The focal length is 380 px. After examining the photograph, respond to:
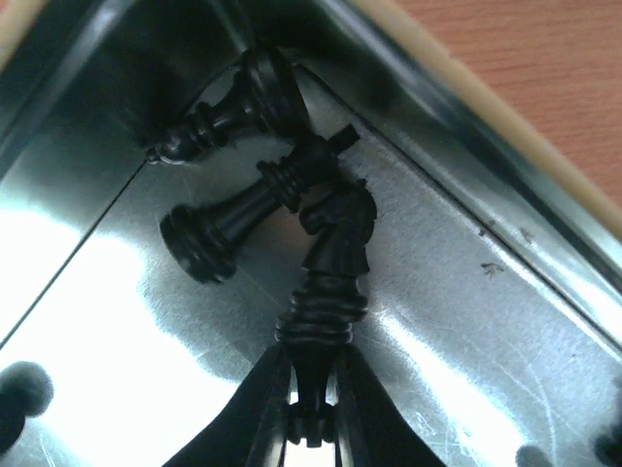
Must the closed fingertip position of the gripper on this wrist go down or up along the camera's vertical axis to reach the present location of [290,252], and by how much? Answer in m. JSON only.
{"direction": "up", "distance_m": 0.027}

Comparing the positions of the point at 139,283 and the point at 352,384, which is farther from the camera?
the point at 139,283

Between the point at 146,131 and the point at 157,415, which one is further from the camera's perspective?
the point at 157,415

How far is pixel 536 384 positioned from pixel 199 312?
0.09m

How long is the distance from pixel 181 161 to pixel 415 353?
0.243 ft

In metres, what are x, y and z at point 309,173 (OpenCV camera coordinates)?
(0.000, -0.013, 0.084)

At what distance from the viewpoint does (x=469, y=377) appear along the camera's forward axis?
0.10 meters

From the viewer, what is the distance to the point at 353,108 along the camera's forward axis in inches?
3.44

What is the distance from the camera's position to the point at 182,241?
83mm

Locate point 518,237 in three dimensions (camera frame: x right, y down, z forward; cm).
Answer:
(4.7, 0.1, 8.6)

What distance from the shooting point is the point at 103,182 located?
0.270 ft

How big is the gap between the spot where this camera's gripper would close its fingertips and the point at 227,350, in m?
0.02

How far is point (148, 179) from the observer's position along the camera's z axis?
0.09 metres

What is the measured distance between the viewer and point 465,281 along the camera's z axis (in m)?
0.09

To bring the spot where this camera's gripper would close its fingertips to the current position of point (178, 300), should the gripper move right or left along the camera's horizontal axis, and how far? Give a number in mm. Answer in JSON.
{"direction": "left", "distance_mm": 36}

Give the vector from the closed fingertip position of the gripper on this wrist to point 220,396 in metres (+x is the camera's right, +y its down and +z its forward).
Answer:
(-0.026, 0.012, 0.006)

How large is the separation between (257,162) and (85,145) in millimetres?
37

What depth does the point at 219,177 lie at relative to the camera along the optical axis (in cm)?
9.3

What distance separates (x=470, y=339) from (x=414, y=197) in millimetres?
39

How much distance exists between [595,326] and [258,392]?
0.08 metres

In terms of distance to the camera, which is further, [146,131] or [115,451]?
[115,451]

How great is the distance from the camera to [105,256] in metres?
0.10

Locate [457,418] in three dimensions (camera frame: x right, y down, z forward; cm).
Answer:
(3.8, 4.9, 9.9)

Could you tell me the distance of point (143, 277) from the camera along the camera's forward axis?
0.10 meters

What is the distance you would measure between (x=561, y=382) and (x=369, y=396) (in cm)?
6.2
